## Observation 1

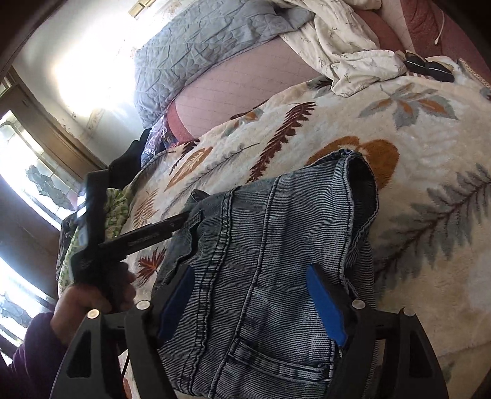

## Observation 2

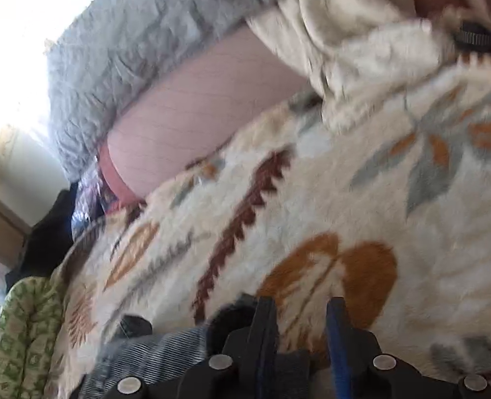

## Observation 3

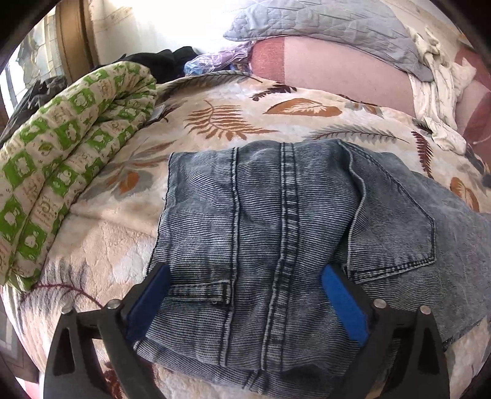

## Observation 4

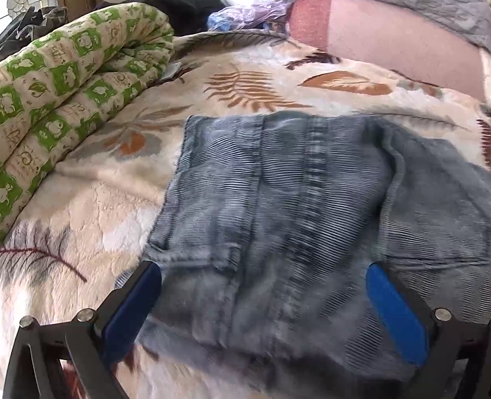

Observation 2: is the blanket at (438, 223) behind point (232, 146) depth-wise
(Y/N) N
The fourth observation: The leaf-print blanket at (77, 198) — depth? approximately 17.6 cm
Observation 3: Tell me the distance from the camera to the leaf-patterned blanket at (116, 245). approximately 13.6 cm
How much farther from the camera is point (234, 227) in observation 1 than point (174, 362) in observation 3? 6.7 cm
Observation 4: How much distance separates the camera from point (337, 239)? approximately 11.0 cm
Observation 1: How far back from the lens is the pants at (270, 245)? approximately 12.4 cm
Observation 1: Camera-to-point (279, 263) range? approximately 11.5 cm
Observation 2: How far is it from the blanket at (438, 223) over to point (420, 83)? approximately 18.5 cm
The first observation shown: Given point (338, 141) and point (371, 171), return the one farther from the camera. point (338, 141)
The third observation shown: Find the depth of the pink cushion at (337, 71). approximately 36.3 cm
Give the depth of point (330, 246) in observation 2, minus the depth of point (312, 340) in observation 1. 14.2 cm
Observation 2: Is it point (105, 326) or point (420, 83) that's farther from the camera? point (105, 326)
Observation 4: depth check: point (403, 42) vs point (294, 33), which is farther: point (294, 33)
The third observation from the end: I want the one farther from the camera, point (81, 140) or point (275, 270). point (81, 140)
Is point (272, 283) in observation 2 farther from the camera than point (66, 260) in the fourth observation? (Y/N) Y
